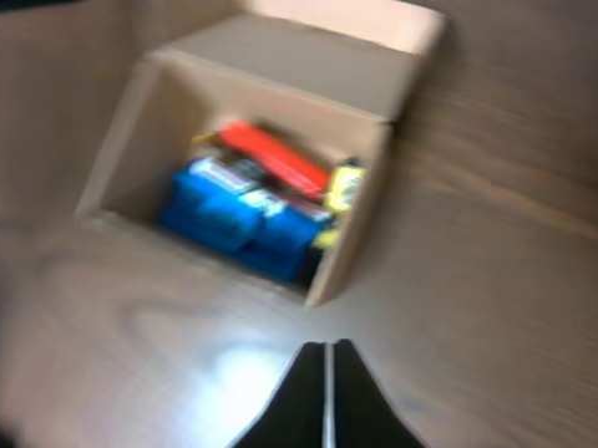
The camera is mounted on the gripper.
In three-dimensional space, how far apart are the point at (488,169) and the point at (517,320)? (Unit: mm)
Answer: Close to 131 mm.
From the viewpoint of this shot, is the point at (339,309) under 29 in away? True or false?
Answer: true
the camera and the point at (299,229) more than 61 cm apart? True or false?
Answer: false
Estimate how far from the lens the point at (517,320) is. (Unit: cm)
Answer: Depth: 32.5 cm.
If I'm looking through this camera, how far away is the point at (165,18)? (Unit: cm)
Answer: Looks like 43.9 cm.
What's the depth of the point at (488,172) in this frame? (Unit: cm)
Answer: Approximately 34.5 cm.
